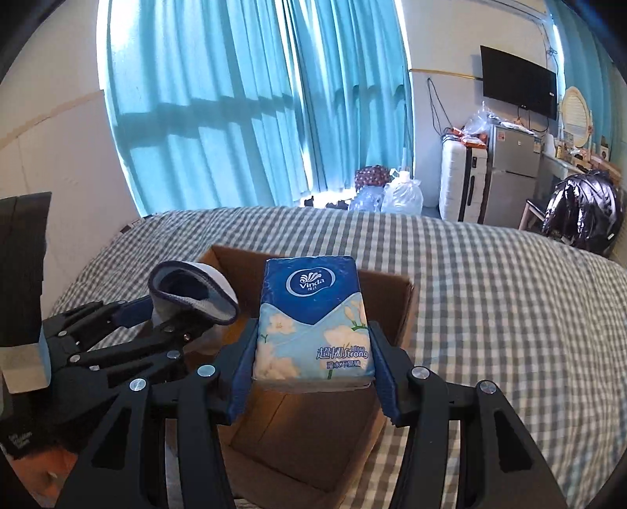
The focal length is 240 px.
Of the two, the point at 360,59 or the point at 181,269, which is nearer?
the point at 181,269

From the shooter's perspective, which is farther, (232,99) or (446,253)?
(232,99)

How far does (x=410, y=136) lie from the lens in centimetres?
161.9

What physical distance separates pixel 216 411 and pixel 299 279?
7.6 centimetres

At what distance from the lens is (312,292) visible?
0.381 ft

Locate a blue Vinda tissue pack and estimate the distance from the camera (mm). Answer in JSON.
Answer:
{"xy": [314, 313], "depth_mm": 108}

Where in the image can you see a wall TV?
[517,82]

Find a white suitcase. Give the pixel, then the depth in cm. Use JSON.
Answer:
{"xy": [459, 180], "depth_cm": 128.4}

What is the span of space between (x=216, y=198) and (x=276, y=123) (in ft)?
2.532

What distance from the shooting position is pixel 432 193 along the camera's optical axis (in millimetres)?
1772

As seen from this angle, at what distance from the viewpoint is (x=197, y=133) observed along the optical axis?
879 millimetres

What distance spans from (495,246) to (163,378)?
0.412 m

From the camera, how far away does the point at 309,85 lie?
1601mm

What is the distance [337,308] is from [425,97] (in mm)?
1948

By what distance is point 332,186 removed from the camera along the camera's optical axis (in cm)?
216.1

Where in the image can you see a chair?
(533, 210)

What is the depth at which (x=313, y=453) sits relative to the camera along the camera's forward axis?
173mm

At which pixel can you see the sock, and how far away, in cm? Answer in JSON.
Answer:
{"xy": [192, 294], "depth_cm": 13.6}

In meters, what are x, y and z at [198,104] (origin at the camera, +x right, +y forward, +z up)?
(-0.516, 0.830, 0.714)

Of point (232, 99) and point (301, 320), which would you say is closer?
point (301, 320)

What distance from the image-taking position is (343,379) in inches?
3.47

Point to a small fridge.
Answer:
[513, 168]

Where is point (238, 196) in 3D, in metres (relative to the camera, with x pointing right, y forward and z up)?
(-0.395, 1.220, 0.354)
